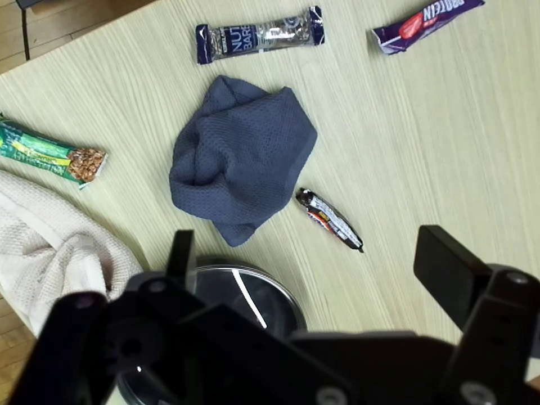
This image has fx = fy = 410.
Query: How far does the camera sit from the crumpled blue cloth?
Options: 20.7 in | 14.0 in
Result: 20.7 in
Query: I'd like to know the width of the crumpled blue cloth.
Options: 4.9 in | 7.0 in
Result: 7.0 in
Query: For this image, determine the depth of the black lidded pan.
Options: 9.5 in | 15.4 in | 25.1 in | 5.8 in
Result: 25.1 in
